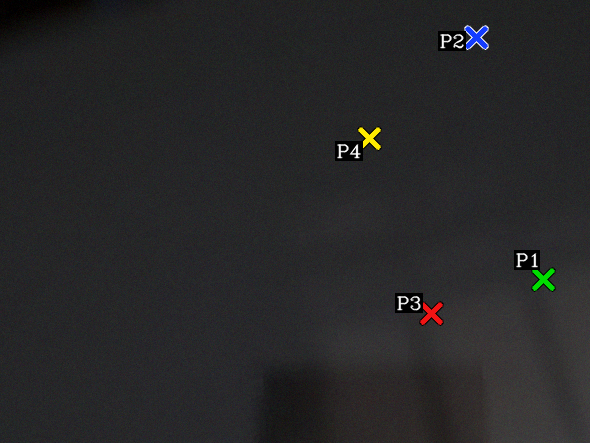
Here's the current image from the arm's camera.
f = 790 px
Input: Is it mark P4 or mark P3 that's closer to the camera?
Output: Mark P3.
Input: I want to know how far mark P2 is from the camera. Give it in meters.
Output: About 0.227 meters.
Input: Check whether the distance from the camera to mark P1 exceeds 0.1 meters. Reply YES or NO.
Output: YES.
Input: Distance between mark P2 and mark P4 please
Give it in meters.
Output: About 0.041 meters.
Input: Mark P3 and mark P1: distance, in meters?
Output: About 0.028 meters.
